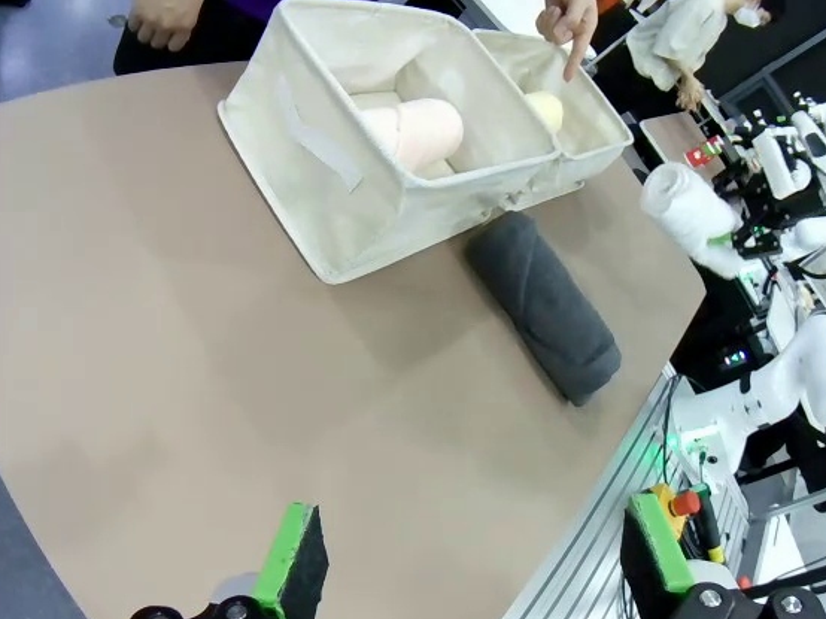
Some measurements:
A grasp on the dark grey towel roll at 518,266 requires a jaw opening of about 7.8 cm.
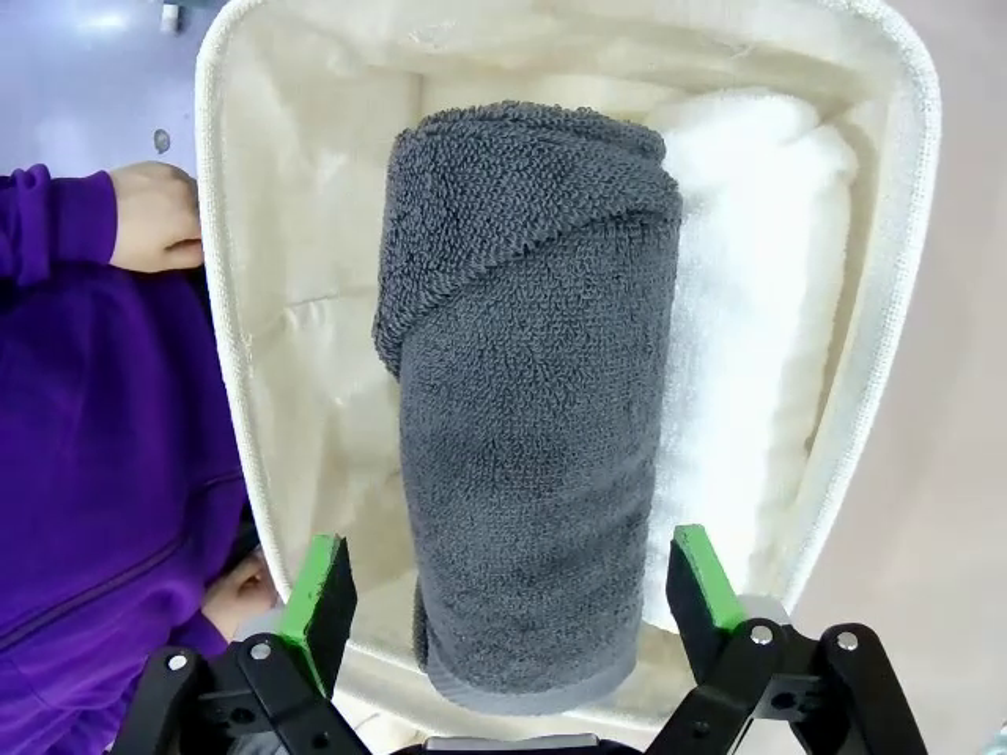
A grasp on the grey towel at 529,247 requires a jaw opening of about 7.2 cm.
